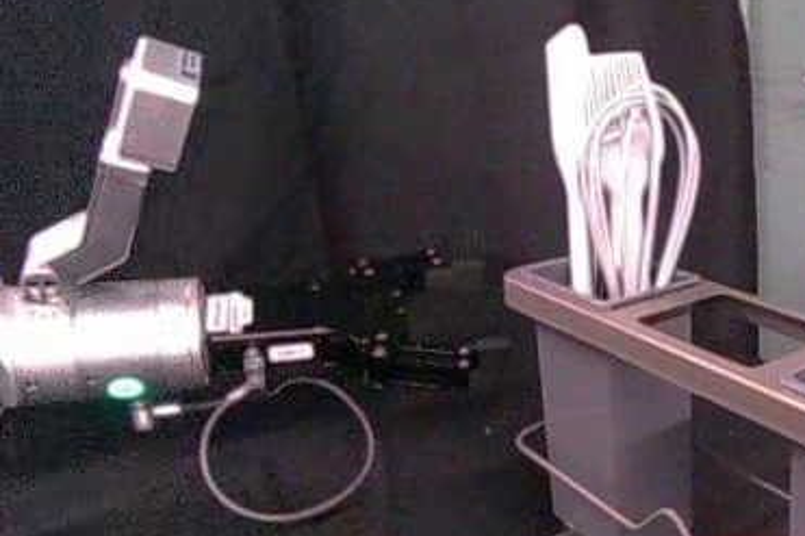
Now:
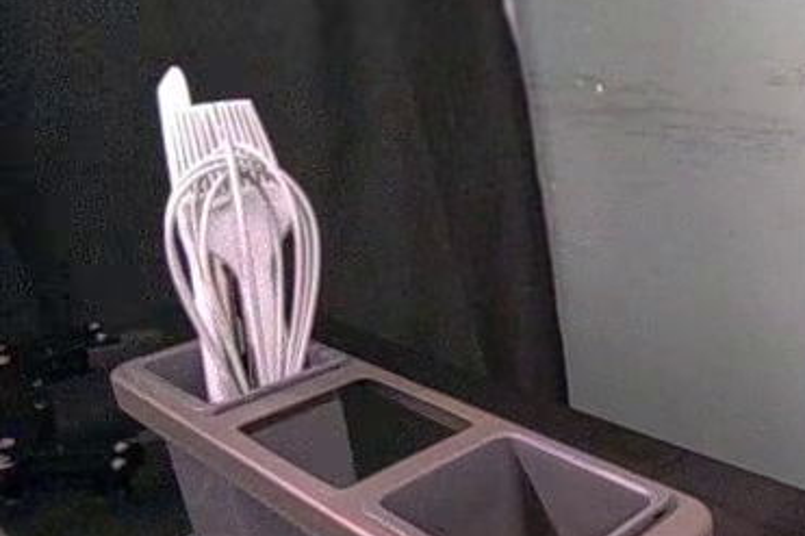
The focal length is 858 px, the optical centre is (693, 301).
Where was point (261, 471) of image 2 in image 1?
[672, 352]
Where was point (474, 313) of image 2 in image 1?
hidden
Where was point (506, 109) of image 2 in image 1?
[732, 99]
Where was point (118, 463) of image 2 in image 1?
[464, 363]
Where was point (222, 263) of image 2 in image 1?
[605, 190]
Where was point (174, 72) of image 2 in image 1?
[572, 29]
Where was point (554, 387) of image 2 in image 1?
hidden
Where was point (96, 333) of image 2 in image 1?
[432, 257]
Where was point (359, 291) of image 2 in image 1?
hidden
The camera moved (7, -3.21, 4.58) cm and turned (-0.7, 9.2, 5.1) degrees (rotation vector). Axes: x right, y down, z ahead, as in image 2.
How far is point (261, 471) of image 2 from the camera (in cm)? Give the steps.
Same point in image 1: (672, 352)
Lens distortion: small
Corrected for the turn = (672, 352) rotated by (0.7, -9.2, -5.1) degrees = (537, 350)
Disparity in x = 537 - 261 = 276 px
Pixels from centre = 537 - 693 = -156 px
Depth = (focal length * move right - pixels from centre * move ahead) / disparity = (858 * 7 - (-156) * 4.58) / 276 = (6006 - (-714.48)) / 276 = 6720.48 / 276 = 24.3 cm
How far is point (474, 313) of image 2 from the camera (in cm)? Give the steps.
Same point in image 1: hidden, so can't triangulate
Estimated depth ≈ 100.5 cm
